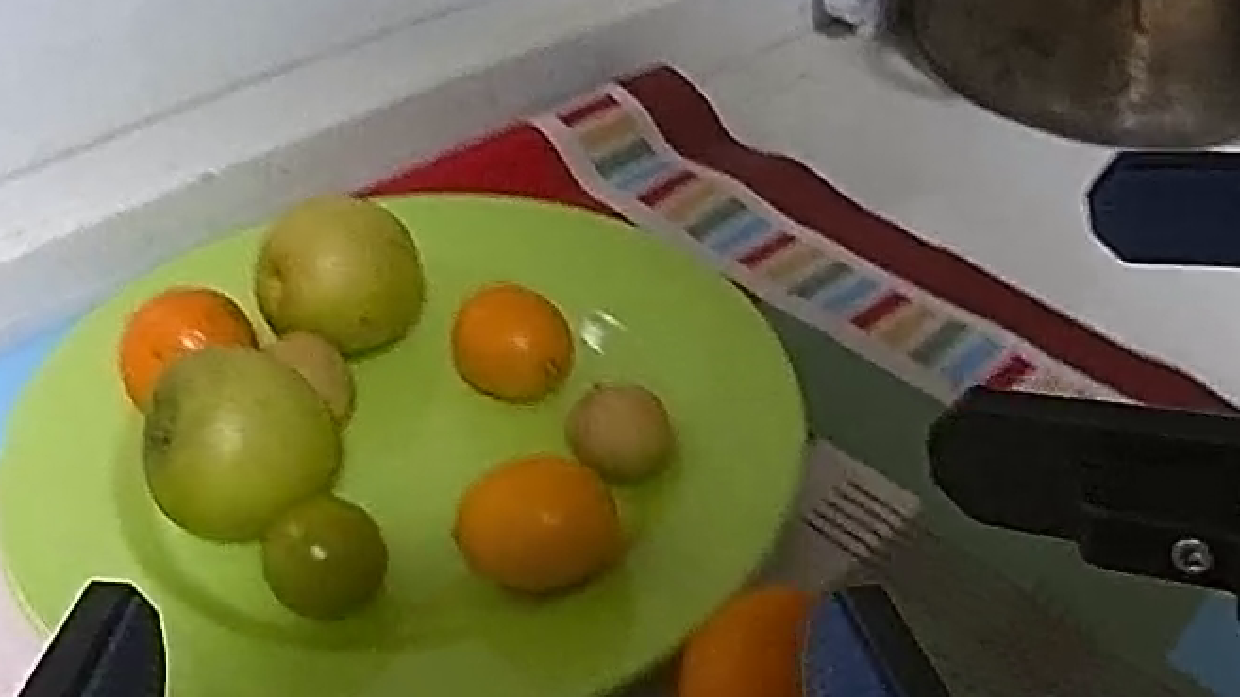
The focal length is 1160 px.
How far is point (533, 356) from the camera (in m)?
0.323
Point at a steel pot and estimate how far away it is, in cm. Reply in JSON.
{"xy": [1099, 12], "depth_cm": 41.4}
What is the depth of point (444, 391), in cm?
34.0
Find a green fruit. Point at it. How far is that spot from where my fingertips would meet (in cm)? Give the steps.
Where the fingertips would meet: at (480, 603), depth ≈ 13.1 cm
Green fruit: at (238, 439), depth ≈ 27.4 cm
Forward = object depth - fingertip depth = 27.4 - 13.1 = 14.3 cm
Right of the fingertips ≈ -5.9 cm
Down from the fingertips ≈ -0.2 cm
Distance = √(forward² + right² + down²) = √(14.3² + (-5.9)² + (-0.2)²) = 15.5 cm
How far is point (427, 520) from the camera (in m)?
0.299
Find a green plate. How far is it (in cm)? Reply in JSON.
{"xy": [450, 660], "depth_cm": 25.1}
